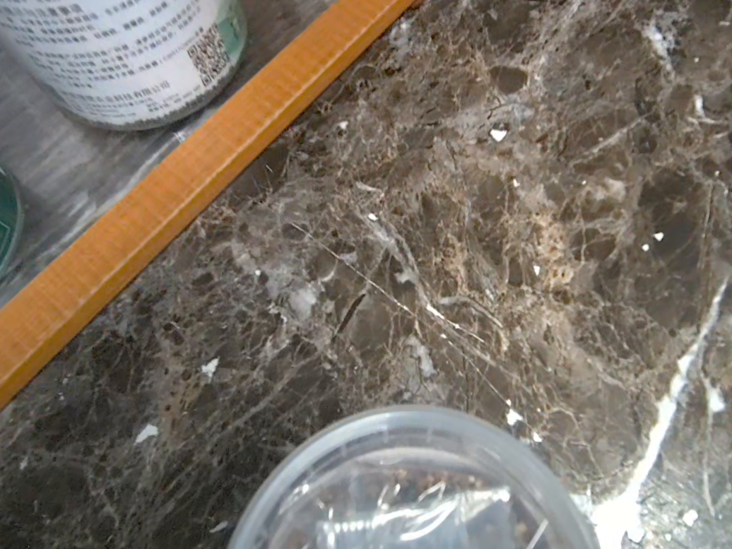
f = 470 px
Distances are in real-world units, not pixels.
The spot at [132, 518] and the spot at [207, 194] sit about 11 cm from each other.
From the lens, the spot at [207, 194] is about 18 cm away.
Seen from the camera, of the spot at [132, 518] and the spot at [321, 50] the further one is the spot at [321, 50].
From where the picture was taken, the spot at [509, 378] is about 17 cm away.
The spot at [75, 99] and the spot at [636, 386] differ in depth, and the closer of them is the spot at [636, 386].
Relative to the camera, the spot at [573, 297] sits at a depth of 18 cm.
